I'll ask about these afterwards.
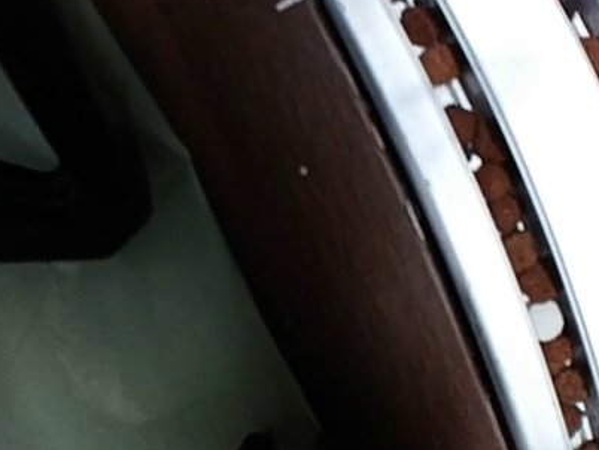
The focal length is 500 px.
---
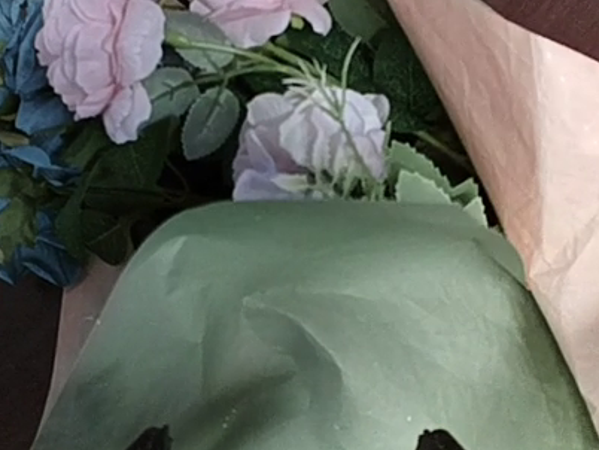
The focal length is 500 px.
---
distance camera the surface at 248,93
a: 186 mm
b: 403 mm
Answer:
a
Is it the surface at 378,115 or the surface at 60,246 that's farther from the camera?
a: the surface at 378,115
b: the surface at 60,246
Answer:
b
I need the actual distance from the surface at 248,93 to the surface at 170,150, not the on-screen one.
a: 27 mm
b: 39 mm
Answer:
b
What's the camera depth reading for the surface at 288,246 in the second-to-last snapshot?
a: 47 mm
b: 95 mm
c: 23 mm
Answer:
b
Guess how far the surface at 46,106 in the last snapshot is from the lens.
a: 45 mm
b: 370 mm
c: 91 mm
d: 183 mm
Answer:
d
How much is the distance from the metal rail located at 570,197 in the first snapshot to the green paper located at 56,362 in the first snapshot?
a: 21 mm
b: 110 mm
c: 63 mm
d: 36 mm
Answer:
b
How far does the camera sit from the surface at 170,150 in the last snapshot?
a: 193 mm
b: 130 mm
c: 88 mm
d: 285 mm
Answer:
a
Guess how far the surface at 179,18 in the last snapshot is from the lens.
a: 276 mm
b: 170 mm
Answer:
b
